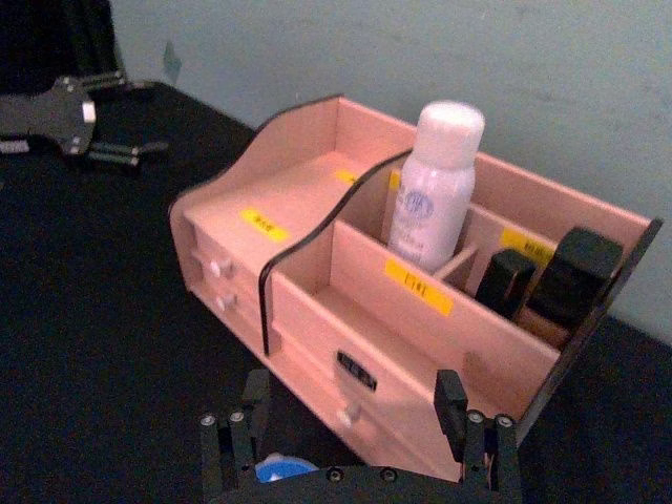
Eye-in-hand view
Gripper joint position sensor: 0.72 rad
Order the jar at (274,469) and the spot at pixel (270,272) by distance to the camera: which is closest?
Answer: The jar at (274,469).
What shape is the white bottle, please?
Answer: Roughly cylindrical
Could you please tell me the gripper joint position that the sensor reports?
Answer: 0.72 rad
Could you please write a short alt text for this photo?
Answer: A pink desktop organizer holding a white bottle and dark-capped containers stands on a black surface.
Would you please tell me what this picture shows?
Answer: It shows a gripper's fingers in front of a pink organizer with drawers, yellow labels and a few containers, with another gripper-like device at the left.
